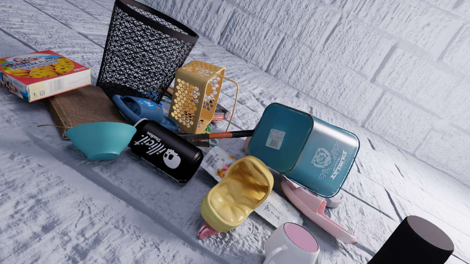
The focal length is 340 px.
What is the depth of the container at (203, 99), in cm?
90.5
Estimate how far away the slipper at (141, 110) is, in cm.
81.8
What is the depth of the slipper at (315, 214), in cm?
81.8
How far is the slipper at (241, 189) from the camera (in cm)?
67.2
